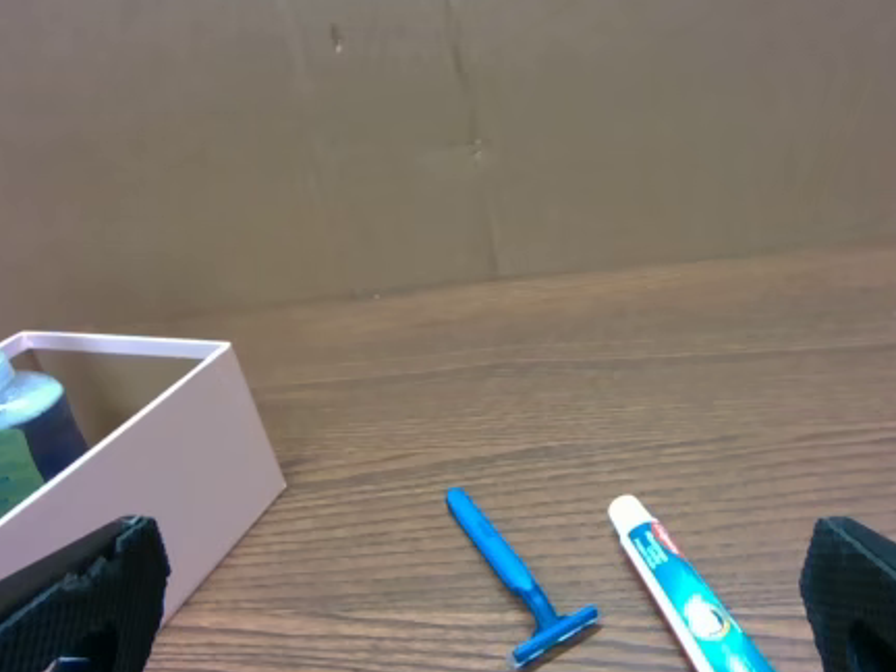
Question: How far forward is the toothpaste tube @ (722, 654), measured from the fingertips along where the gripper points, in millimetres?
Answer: Estimated 103 mm.

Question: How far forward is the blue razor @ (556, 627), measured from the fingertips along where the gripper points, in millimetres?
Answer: Estimated 130 mm.

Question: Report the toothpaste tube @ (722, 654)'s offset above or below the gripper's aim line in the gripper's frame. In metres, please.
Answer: It's 0.150 m down in the gripper's frame.

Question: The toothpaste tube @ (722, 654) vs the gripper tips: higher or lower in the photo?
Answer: The toothpaste tube @ (722, 654) is lower in the photo.

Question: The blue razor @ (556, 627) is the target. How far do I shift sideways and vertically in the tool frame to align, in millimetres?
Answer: Go 34 mm right and 168 mm down.

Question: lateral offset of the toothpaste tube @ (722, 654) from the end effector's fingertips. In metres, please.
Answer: 0.092 m right, more or less.

